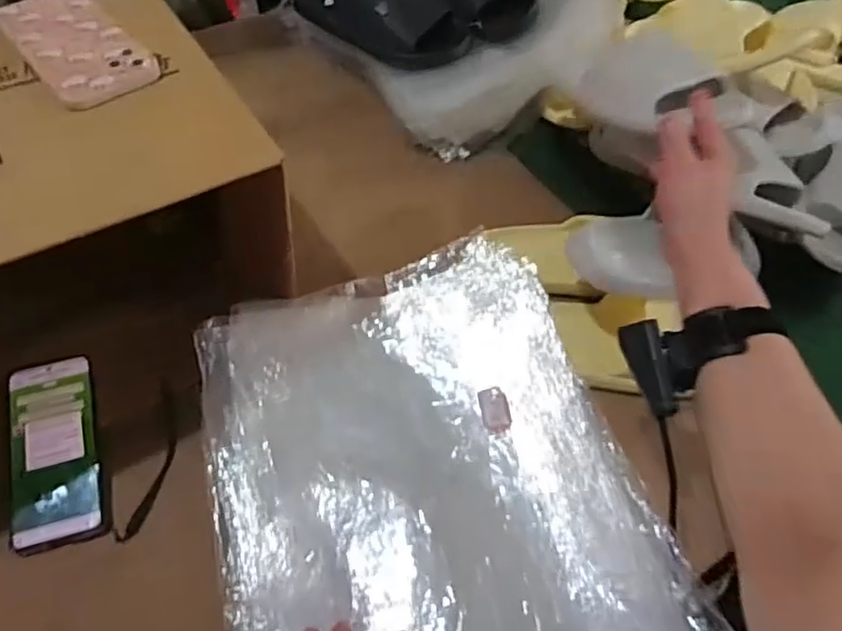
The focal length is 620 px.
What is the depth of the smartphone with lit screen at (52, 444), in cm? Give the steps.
Edge pixels: (44, 363), (61, 546)
True span ≈ 16.0 cm
Span in the image = √((61 - 44)² + (546 - 363)²) = 184 px
Depth = focal length · true span / span in the image = 620 · 16.0 / 184 = 53.9 cm
